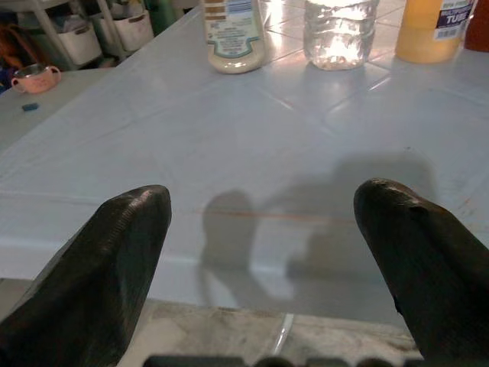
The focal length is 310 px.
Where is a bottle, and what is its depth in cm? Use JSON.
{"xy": [433, 23], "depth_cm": 26.6}
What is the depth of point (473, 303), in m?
0.06
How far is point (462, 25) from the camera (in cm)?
26.6
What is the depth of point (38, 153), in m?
0.23
